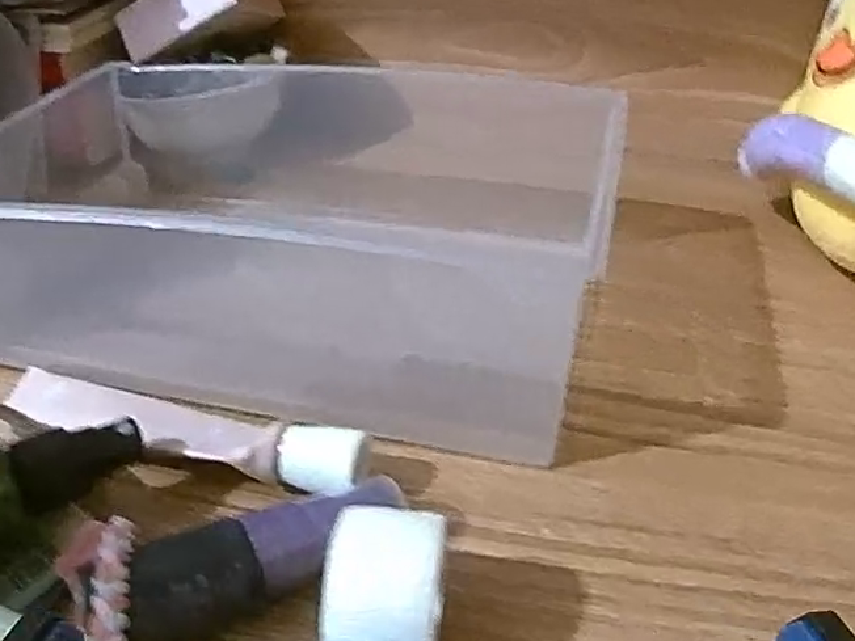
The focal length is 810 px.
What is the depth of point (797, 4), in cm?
37.5
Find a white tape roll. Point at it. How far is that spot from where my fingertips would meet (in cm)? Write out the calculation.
Where the fingertips would meet: pixel (435, 615), depth ~ 12.9 cm
White tape roll: pixel (380, 586), depth ~ 17.4 cm
Ahead = object depth - fingertip depth = 17.4 - 12.9 = 4.5 cm
Right of the fingertips ~ -1.2 cm
Down from the fingertips ~ 0.6 cm
Total distance = sqrt(ahead**2 + right**2 + down**2) = sqrt(4.5**2 + (-1.2)**2 + 0.6**2) = 4.7 cm
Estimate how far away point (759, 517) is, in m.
0.230
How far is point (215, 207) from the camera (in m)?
0.394
